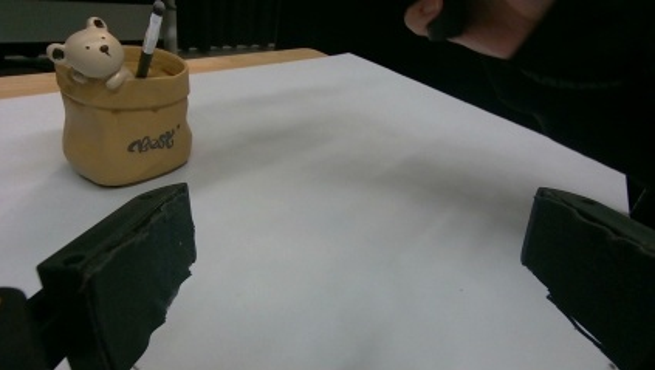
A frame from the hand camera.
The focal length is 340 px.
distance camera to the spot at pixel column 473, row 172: 38 cm.
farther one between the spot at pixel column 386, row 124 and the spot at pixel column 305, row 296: The spot at pixel column 386, row 124.
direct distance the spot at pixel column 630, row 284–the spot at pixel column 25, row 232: 26 cm.
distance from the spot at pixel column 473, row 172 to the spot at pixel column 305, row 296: 26 cm.
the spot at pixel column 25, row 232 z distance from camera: 19 cm.
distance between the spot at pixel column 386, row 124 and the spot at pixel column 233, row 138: 20 cm.
